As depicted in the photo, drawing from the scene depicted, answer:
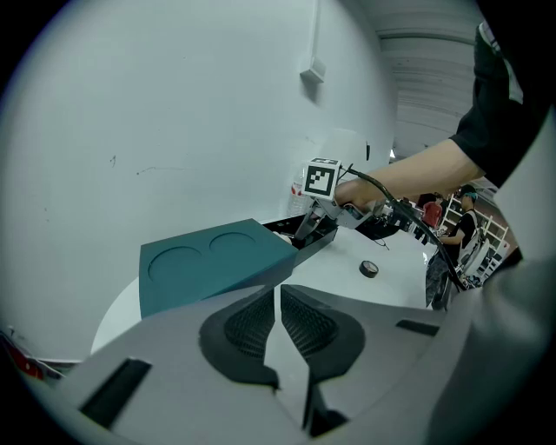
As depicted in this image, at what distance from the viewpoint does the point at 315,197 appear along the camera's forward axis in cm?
25.1

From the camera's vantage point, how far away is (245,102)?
26.5 centimetres

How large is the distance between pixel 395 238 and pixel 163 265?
2.701 feet

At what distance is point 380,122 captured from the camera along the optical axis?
809 millimetres

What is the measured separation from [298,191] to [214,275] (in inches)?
14.99

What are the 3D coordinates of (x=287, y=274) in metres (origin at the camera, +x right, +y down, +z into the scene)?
(0.020, 0.099, 0.243)

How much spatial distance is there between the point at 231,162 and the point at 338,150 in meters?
0.334

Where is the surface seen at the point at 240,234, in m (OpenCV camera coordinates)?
(-0.073, 0.022, 0.253)

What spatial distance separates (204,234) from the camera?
0.230 metres

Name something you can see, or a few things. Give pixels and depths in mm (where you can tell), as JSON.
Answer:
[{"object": "small black ring", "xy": [370, 269]}, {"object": "lid", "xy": [208, 261], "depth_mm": 175}]

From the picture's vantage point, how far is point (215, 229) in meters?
0.253

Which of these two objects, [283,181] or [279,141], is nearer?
[279,141]

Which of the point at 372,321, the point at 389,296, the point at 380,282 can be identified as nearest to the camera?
the point at 372,321

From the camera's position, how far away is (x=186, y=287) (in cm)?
12.9

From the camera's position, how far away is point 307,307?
6.9 cm

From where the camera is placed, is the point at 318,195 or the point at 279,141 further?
the point at 279,141

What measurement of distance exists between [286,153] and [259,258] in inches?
14.45

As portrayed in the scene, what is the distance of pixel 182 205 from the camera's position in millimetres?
285
